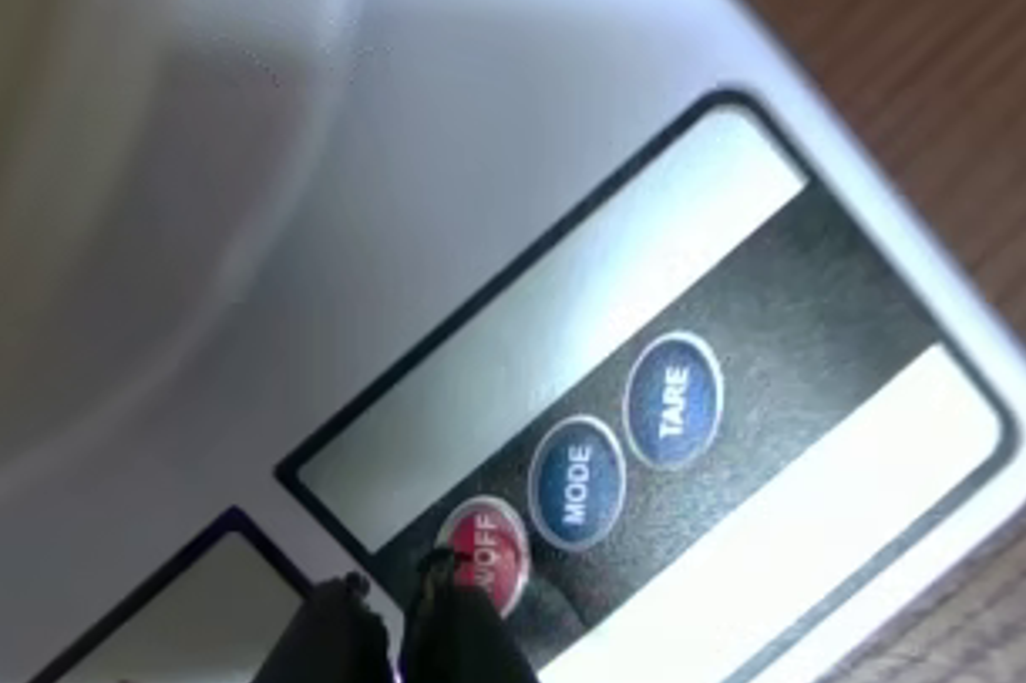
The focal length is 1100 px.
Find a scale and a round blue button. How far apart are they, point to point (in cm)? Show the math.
Scale: pixel (607, 351), depth ≈ 12.3 cm
Round blue button: pixel (674, 385), depth ≈ 12.3 cm
Difference in the image plane ≈ 0.9 cm
Depth difference = 12.3 - 12.3 = 0.0 cm
Distance = sqrt(difference in the image plane^2 + depth difference^2) = sqrt(0.9^2 + 0.0^2) = 0.9 cm
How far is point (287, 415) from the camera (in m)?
0.123
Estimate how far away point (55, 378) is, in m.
0.123
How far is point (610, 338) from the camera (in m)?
0.123
